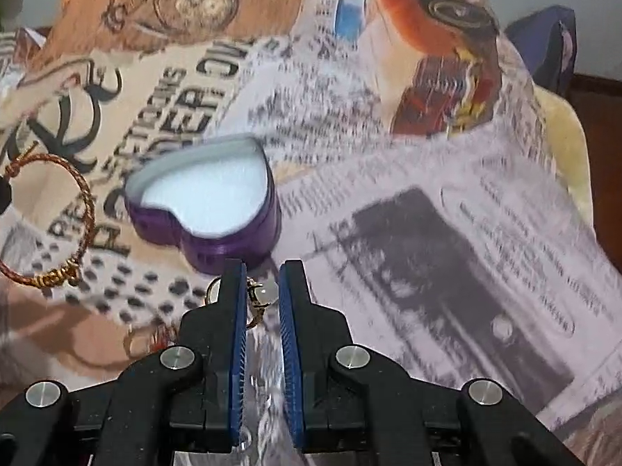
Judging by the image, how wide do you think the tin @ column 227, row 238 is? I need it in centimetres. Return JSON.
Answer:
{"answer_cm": 9.6}
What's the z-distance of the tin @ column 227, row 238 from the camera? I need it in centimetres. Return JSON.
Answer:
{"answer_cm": 23.5}
